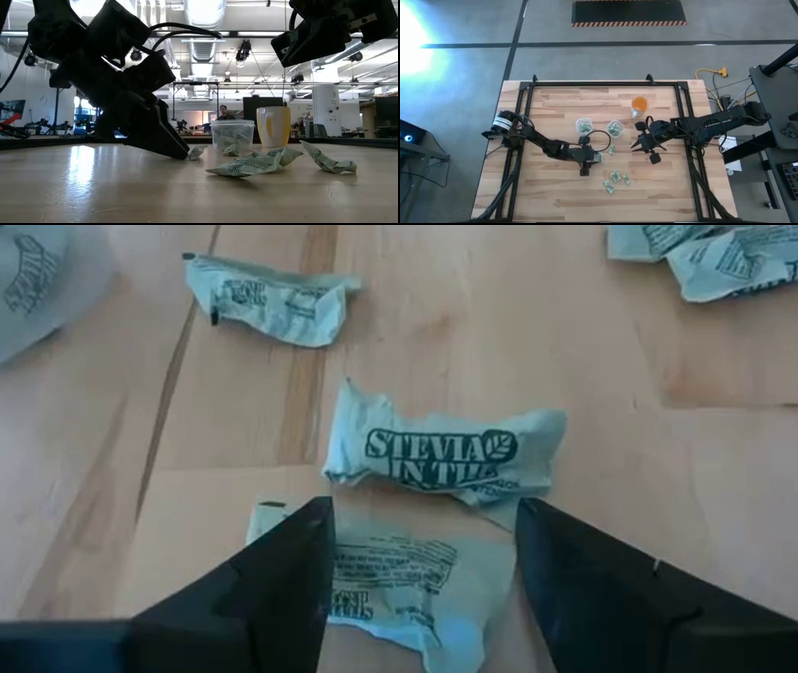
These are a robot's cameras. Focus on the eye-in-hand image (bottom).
[request] When you look at this photo, can you tell me which of the two, pixel (162, 228) or pixel (767, 546), is positioned farther away from the camera that took it?
[reply] Pixel (162, 228) is farther.
[request] which one is more distant pixel (694, 302) or the green-and-white packet at (409, 591)
[reply] Pixel (694, 302).
[request] How far away does pixel (682, 257) sit from the point where this was shot? Measure in inches. No need to be exact.
[reply] Somewhere near 5 inches.
[request] Could you estimate how far pixel (793, 432) is from the camera? Measure in inches. No need to be exact.
[reply] Approximately 5 inches.
[request] What's the straight distance from pixel (694, 302) over to the green-and-white packet at (409, 591)? Measure in inches. No need to be exact.
[reply] About 4 inches.
[request] Does pixel (629, 250) lie beyond 10 inches of the camera? (yes/no)
[reply] no
[request] What's the length of the vector from pixel (682, 257) to pixel (793, 432)? Measure in inches. No need to be exact.
[reply] That's roughly 2 inches.
